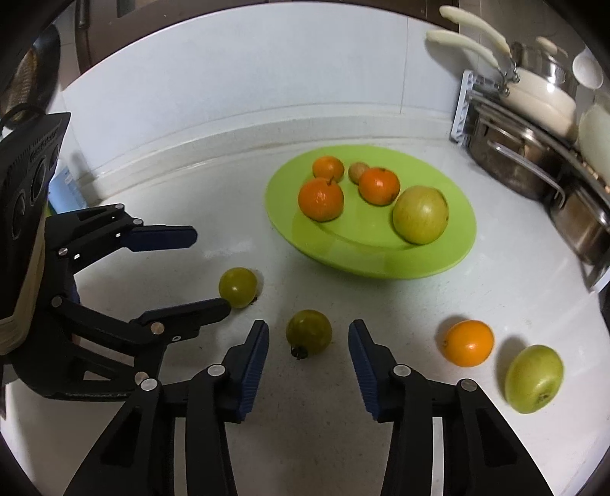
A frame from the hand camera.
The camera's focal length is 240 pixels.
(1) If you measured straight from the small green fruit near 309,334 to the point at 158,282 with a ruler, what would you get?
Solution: 0.150 m
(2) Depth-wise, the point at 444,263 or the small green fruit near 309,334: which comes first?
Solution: the small green fruit near 309,334
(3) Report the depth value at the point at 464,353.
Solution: 0.113 m
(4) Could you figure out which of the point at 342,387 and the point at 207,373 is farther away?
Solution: the point at 342,387
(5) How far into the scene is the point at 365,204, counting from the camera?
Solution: 0.230 m
